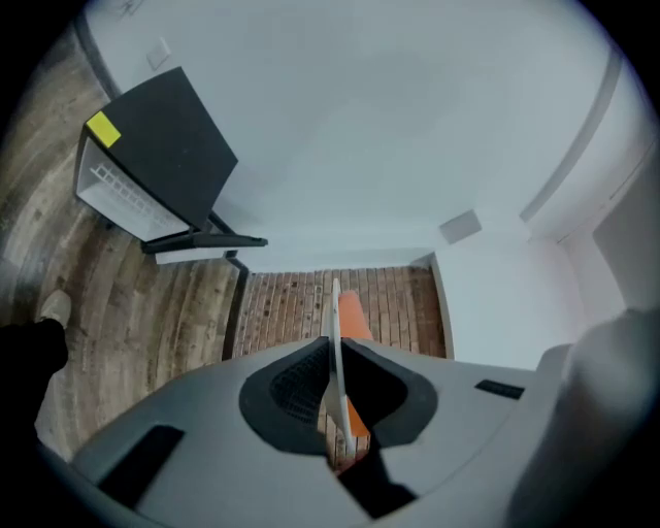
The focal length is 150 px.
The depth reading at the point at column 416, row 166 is twenty-two inches.
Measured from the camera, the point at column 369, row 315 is thirty-five inches away.
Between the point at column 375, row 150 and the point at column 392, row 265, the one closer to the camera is the point at column 375, row 150.
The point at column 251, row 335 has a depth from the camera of thirty-seven inches.
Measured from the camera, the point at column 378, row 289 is thirty-eight inches away.
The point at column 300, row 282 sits forty-two inches from the camera.
